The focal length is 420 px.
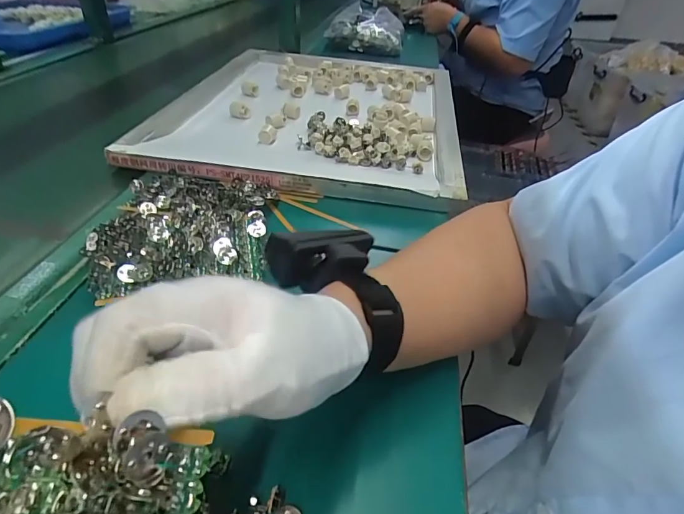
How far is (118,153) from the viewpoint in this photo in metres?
0.492

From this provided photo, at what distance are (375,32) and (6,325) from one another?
97.7 centimetres

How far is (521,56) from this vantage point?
1.232m

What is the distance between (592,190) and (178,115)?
1.822 ft

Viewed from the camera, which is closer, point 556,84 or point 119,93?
point 119,93

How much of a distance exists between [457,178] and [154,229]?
1.081 feet

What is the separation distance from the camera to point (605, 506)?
0.591ft

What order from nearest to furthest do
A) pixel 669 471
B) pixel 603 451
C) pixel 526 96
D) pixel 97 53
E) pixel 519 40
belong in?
1. pixel 669 471
2. pixel 603 451
3. pixel 97 53
4. pixel 519 40
5. pixel 526 96

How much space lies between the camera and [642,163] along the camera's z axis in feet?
0.784

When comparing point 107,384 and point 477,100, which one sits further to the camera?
point 477,100

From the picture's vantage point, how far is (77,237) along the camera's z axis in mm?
396

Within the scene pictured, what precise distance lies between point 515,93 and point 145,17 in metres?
1.155

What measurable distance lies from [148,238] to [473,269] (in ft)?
0.831

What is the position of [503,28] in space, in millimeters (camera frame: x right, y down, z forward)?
(453, -642, 1203)

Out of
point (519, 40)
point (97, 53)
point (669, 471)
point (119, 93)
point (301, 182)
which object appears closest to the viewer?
point (669, 471)

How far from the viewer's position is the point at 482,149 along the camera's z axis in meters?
1.349

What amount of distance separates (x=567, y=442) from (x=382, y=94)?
2.175ft

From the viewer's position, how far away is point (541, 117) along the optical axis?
54.73 inches

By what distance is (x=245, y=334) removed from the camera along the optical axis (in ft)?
0.547

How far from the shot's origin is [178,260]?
333 mm

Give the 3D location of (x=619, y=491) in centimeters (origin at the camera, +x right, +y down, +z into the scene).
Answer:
(11.5, 9.8, 17.8)

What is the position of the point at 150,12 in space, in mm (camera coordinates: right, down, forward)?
(-594, -756, 1307)
